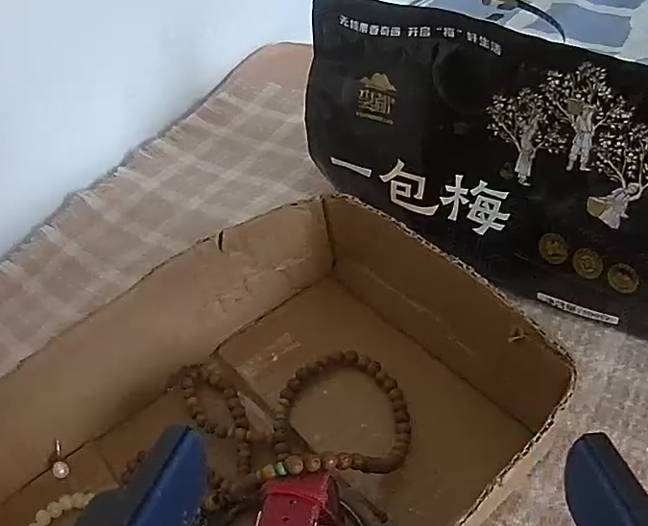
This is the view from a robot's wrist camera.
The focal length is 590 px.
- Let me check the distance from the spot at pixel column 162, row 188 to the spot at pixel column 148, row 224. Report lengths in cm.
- 4.1 centimeters
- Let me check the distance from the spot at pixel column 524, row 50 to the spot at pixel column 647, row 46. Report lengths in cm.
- 44.8 centimeters
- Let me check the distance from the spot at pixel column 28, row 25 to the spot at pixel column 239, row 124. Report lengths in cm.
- 19.8 centimeters
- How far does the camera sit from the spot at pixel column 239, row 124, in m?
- 0.491 meters
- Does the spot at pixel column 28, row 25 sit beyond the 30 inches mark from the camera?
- nope
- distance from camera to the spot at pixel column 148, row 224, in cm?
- 41.0 centimeters
